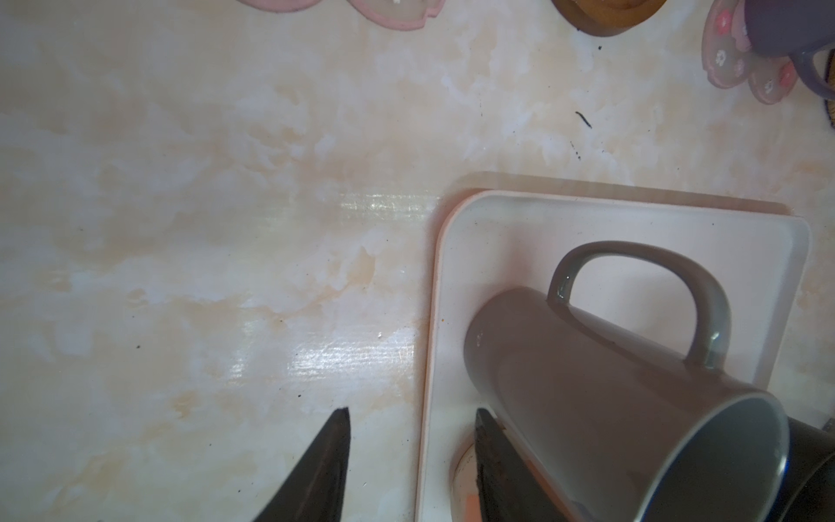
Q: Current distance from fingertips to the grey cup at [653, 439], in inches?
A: 3.0
